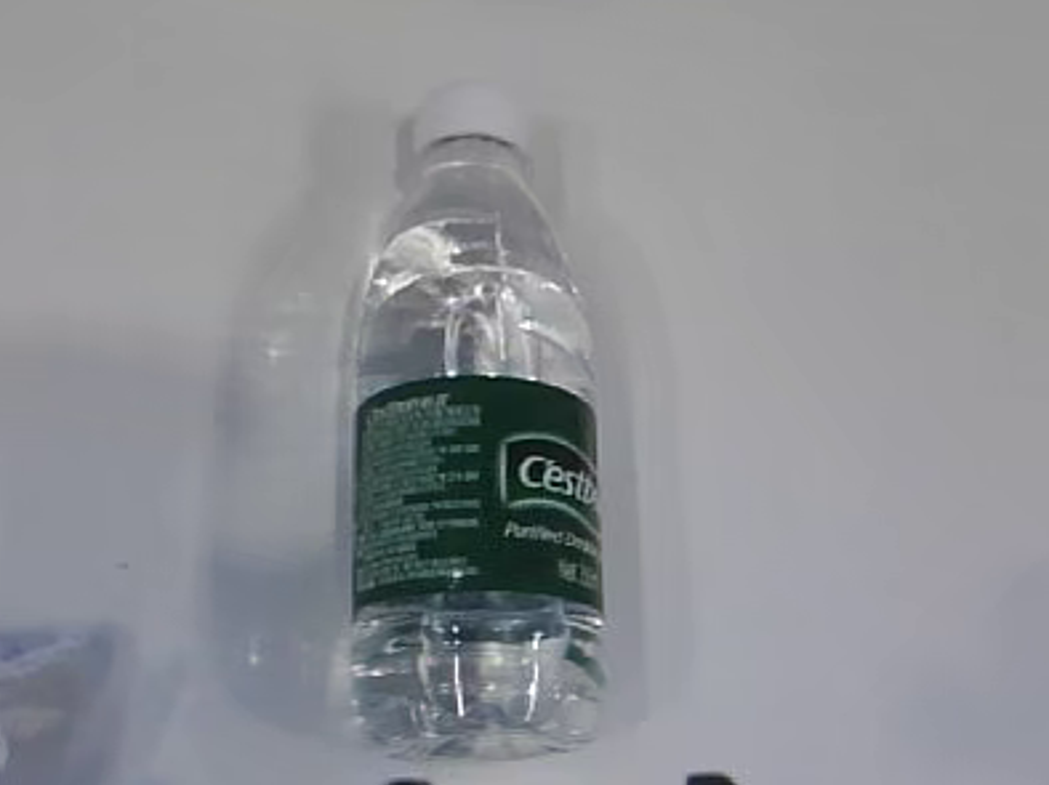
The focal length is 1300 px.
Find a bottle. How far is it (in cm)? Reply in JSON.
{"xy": [480, 621], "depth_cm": 28.9}
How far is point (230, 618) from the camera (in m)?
0.33
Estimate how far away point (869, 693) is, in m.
0.36
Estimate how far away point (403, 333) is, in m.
0.32
